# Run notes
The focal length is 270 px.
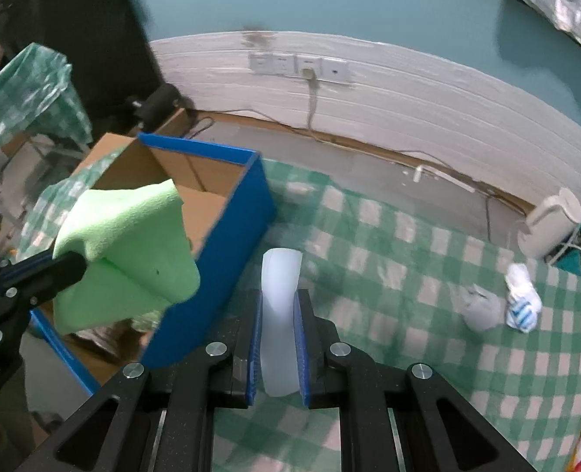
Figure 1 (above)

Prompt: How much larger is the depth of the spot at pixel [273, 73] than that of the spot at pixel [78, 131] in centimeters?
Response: Approximately 21.4 cm

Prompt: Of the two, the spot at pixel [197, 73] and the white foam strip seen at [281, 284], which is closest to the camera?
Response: The white foam strip seen at [281, 284]

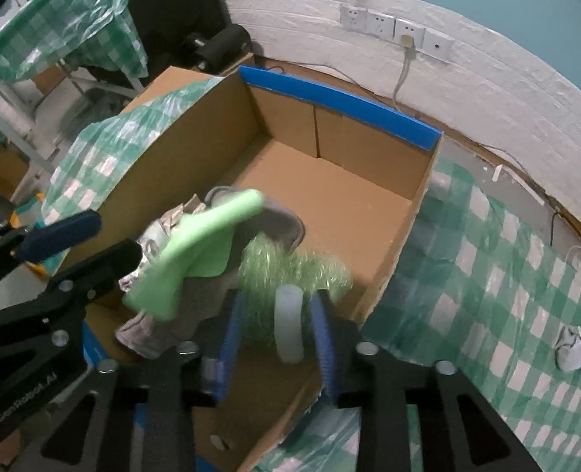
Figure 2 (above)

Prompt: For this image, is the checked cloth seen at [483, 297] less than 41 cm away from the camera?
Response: Yes

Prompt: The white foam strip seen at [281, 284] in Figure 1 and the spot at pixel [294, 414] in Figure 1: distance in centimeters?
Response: Approximately 21.3 cm

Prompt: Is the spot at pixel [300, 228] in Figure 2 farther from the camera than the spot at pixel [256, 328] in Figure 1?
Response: Yes

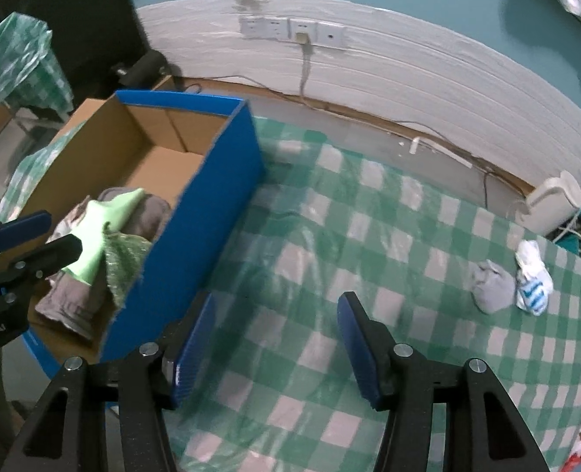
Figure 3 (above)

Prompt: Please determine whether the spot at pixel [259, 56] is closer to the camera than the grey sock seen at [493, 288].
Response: No

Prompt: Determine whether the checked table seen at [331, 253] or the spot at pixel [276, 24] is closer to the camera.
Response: The checked table seen at [331, 253]

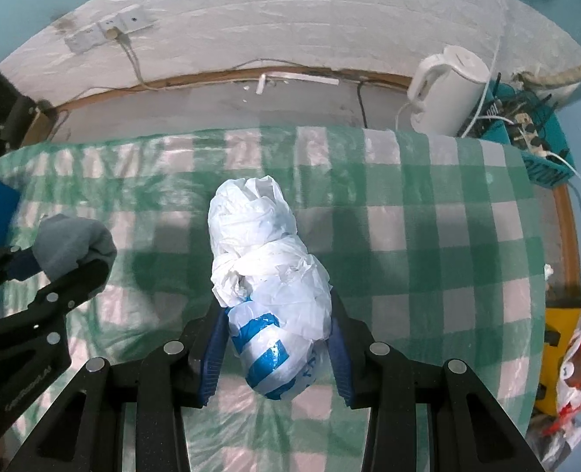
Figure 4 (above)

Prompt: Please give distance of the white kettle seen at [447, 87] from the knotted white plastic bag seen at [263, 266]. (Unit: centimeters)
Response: Approximately 59.9 cm

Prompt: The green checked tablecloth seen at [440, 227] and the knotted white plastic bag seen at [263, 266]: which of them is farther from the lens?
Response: The green checked tablecloth

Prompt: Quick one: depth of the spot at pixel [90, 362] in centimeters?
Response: Approximately 6.0 cm

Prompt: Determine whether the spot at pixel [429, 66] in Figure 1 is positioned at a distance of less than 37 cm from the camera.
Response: No

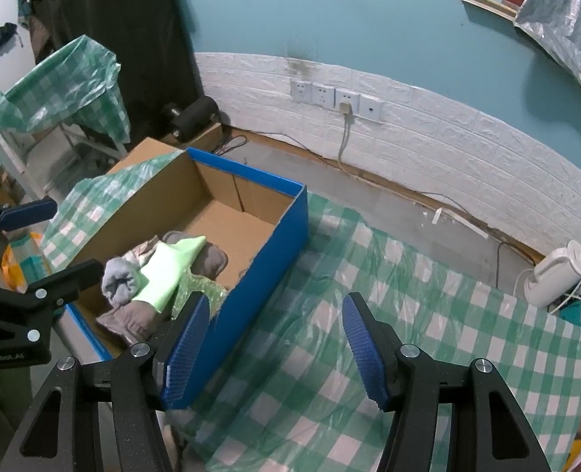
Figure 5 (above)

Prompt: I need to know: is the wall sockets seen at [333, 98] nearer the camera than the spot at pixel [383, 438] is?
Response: No

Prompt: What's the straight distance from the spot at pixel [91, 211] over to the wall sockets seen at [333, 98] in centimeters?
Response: Approximately 78.9 cm

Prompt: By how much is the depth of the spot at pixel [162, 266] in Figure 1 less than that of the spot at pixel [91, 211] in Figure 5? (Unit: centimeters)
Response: 33.5 cm

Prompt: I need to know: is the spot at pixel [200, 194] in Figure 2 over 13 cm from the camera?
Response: Yes

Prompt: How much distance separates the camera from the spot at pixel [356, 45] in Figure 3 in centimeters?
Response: Approximately 60.9 cm

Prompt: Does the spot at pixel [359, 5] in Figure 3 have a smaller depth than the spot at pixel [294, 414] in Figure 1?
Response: No

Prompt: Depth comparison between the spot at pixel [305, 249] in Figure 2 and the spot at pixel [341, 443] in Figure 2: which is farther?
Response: The spot at pixel [305, 249] in Figure 2

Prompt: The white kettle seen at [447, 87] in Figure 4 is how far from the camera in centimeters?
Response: Approximately 44.8 cm

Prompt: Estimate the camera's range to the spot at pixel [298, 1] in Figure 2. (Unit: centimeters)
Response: Approximately 61.6 cm

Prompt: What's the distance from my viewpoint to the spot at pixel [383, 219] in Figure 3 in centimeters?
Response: Approximately 29.1 cm

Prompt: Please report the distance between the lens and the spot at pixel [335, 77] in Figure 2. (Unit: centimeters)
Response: Approximately 84.5 cm

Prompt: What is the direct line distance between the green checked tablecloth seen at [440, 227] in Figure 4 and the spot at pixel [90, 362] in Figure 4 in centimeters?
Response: Approximately 23.7 cm

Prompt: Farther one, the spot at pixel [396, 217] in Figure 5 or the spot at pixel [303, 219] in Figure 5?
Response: The spot at pixel [396, 217] in Figure 5

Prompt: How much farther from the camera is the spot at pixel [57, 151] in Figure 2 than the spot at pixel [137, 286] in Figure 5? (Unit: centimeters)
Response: 69.1 cm

